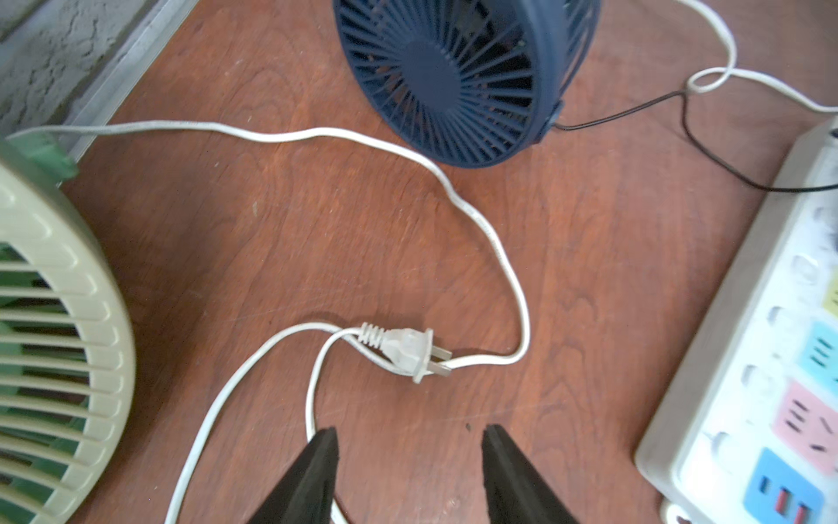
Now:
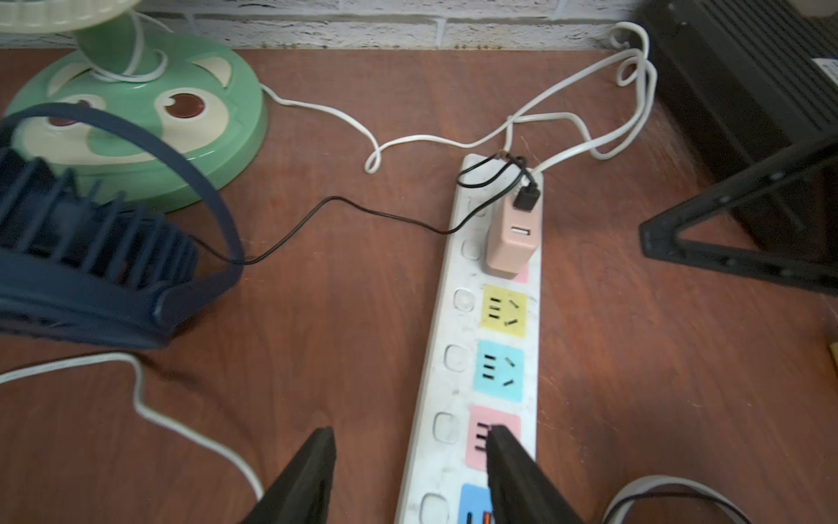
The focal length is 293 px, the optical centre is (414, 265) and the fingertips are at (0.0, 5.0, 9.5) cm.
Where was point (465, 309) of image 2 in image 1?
[805, 279]
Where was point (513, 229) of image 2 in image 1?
out of view
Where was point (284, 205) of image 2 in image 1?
[588, 91]
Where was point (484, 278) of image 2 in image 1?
[835, 258]
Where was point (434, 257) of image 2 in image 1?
[740, 214]
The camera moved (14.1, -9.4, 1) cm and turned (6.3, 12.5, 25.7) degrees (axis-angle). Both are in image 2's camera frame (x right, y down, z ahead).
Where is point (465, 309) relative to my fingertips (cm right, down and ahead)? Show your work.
In image 1: (805, 279)
Lens distortion: small
Without the rotation = (805, 279) rotated by (-6.3, -12.5, -25.7) degrees = (645, 182)
Shift in x = 645 - 465 = 180 px
Pixels from centre = 645 - 414 = 231 px
Depth = (focal length * move right - pixels from centre * move ahead) / shift = (293 * 14.1 - 231 * 1) / 180 = (4131.3 - 231) / 180 = 3900.3 / 180 = 21.7 cm
Right of the camera ~ 3.8 cm
Down from the camera ~ 3.0 cm
Offset = (right, down, depth) - fingertips = (3.8, 3.0, 21.7) - (0.0, 5.0, 9.5) = (3.8, -2.0, 12.2) cm
Between the fingers? no
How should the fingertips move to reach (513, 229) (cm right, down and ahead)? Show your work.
In image 1: out of view, so can't triangulate
Estimated depth ~ 19.4 cm
Right of the camera = (x - centre x) * depth / focal length = (513 - 414) * 19.4 / 293 = 6.6 cm
Down from the camera = (y - centre y) * depth / focal length = (229 - 265) * 19.4 / 293 = -2.4 cm
Offset = (right, down, depth) - fingertips = (6.6, -2.4, 19.4) - (0.0, 5.0, 9.5) = (6.6, -7.4, 9.9) cm
Between the fingers? no
